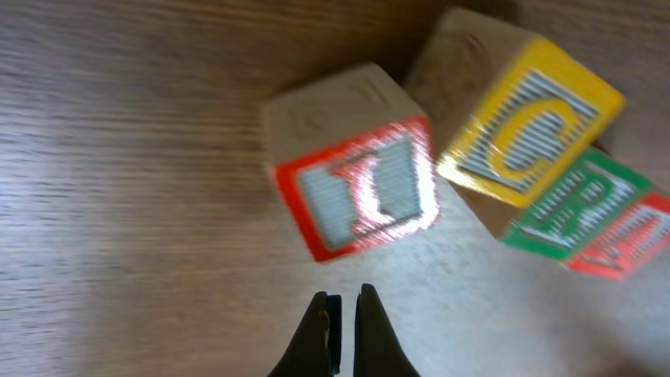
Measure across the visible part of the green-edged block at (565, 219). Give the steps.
Physical span ≈ 3.0 cm
Endpoints: (533, 252), (621, 165)
Apparent span = √((621 − 533)² + (252 − 165)²) = 124 px
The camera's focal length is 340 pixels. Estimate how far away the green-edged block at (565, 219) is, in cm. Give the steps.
Depth = focal length × physical span / apparent span = 340 × 3.0 / 124 = 8.2 cm
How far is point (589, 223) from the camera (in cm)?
9.1
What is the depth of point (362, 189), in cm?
6.9
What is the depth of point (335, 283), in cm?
13.2
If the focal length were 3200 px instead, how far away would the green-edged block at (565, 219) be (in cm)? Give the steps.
Depth = focal length × physical span / apparent span = 3200 × 3.0 / 124 = 77.4 cm
